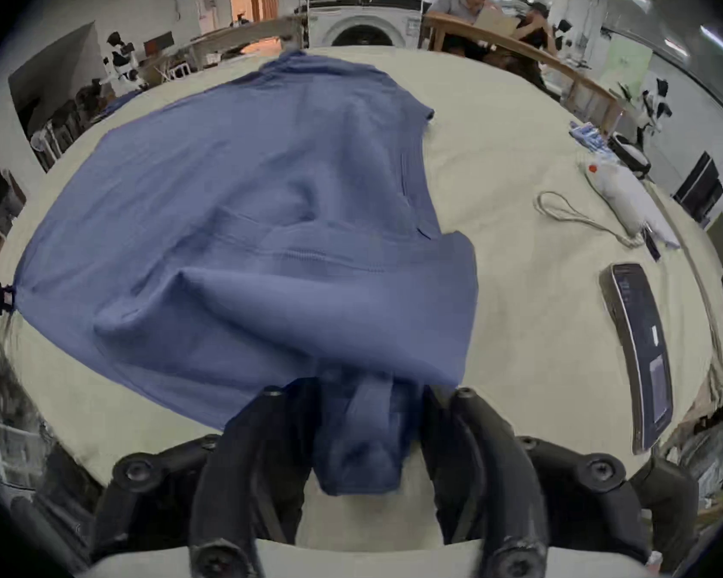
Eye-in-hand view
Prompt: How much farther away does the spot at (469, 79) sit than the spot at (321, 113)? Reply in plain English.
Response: It's 15.9 centimetres deeper.

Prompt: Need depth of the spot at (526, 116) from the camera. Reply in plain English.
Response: Close to 29.1 centimetres.

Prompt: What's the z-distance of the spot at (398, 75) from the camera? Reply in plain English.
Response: Roughly 33.0 centimetres from the viewpoint.

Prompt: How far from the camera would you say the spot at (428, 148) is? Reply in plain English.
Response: Estimated at 19.5 centimetres.

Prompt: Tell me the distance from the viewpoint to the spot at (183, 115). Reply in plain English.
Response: About 24.9 centimetres from the camera.

